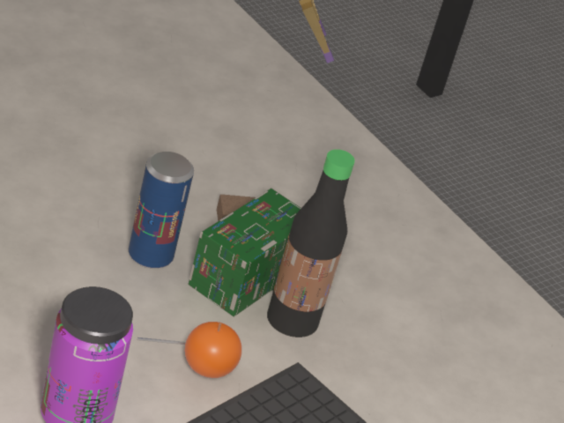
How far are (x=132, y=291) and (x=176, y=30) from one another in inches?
21.19

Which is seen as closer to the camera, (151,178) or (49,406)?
(49,406)

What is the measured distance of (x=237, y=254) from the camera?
187.5cm

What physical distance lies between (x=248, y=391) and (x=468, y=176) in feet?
5.510

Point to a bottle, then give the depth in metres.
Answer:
[312, 252], 1.835 metres

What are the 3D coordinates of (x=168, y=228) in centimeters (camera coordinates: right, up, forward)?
(-12.5, -1.9, 191.0)

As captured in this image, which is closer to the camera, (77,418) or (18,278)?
(77,418)

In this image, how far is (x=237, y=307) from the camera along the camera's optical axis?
1909mm

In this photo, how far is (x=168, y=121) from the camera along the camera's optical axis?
217.2cm

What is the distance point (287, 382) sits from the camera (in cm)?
183.0

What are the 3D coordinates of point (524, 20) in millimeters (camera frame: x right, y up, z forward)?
(554, 436, 3939)

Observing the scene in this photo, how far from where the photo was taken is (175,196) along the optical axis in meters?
1.880

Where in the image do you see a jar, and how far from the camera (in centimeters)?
(87, 357), 165.0 centimeters

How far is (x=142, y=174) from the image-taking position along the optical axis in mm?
2078

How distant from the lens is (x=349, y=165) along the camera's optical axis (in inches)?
70.35

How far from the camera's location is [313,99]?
227.8 centimetres

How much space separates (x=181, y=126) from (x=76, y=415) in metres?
0.566

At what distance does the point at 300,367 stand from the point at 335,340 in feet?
0.266

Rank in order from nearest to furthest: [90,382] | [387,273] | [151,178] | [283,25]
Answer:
[90,382]
[151,178]
[387,273]
[283,25]
